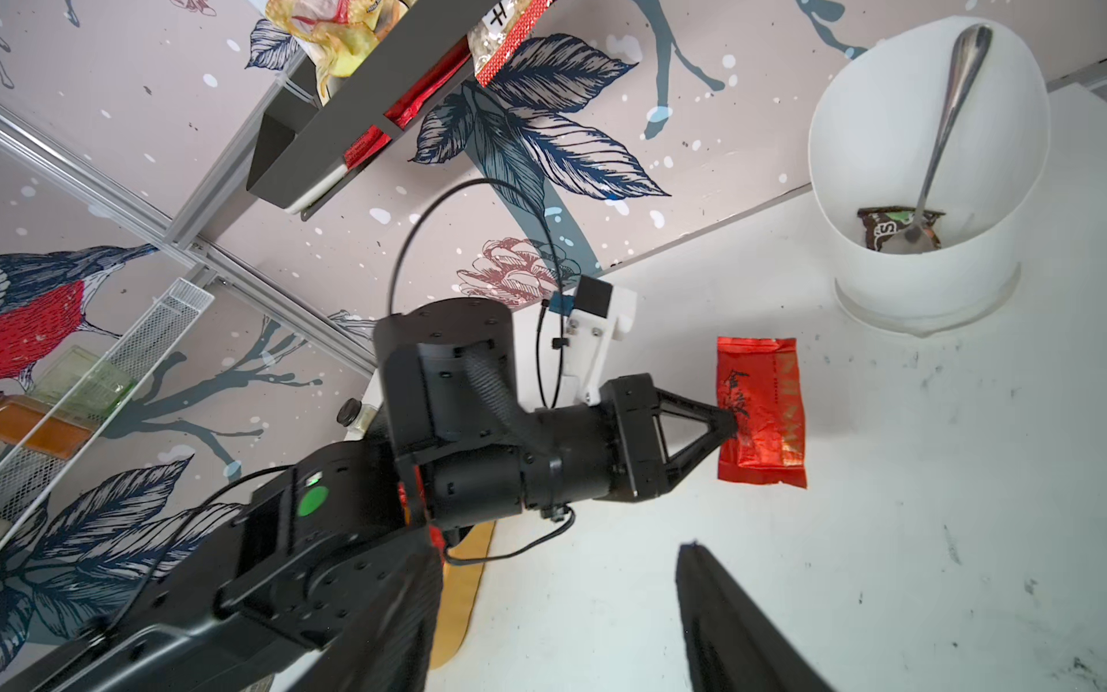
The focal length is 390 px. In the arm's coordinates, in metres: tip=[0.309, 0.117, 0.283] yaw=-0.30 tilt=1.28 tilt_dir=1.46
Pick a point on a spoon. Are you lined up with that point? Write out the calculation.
Spoon: pixel (946, 120)
Where the gripper would land if it went straight down: (773, 679)
Gap right in the picture: about 0.236 m
Gap up in the picture: about 0.266 m
Picture right, in the arm's axes = (cos(yaw), sin(yaw)) = (cos(-0.30), sin(-0.30)) = (0.955, -0.296)
Picture up, in the arm's axes = (-sin(yaw), cos(yaw)) = (0.296, 0.955)
Move = gap right * picture right + gap up * picture up = 0.236 * (0.955, -0.296) + 0.266 * (0.296, 0.955) = (0.304, 0.184) m
Goal = tip + move = (0.309, 0.117) + (0.304, 0.184) = (0.613, 0.301) m
Length of the move = sqrt(0.304^2 + 0.184^2) = 0.355 m
Lined up (within 0.02 m)? 0.355 >= 0.02, so no
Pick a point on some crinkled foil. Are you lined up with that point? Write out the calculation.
Crinkled foil: pixel (761, 412)
Where the gripper would land if it went straight down: (773, 679)
Gap right in the picture: about 0.056 m, ignoring height (the point only appears left of the landing spot because of the viewpoint)
Gap up in the picture: about 0.125 m
Picture right, in the arm's axes = (cos(yaw), sin(yaw)) = (cos(-0.30), sin(-0.30)) = (0.955, -0.296)
Picture up, in the arm's axes = (-sin(yaw), cos(yaw)) = (0.296, 0.955)
Move = gap right * picture right + gap up * picture up = 0.056 * (0.955, -0.296) + 0.125 * (0.296, 0.955) = (0.090, 0.103) m
Goal = tip + move = (0.309, 0.117) + (0.090, 0.103) = (0.399, 0.220) m
Length of the move = sqrt(0.090^2 + 0.103^2) = 0.137 m
Lined up (within 0.02 m)? 0.137 >= 0.02, so no
